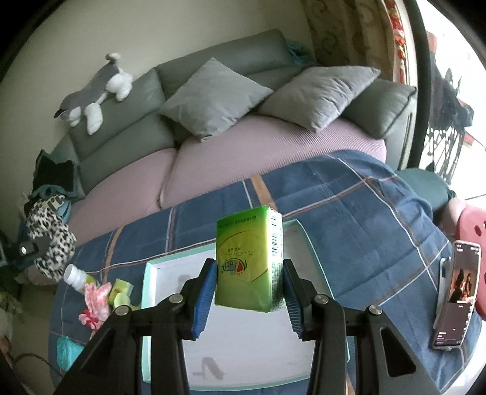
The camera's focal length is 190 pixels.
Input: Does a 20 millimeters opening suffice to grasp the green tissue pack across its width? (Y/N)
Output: N
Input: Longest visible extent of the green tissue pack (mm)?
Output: 63 millimeters.
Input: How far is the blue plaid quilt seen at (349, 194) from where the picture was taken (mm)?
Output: It's 323 millimeters away.
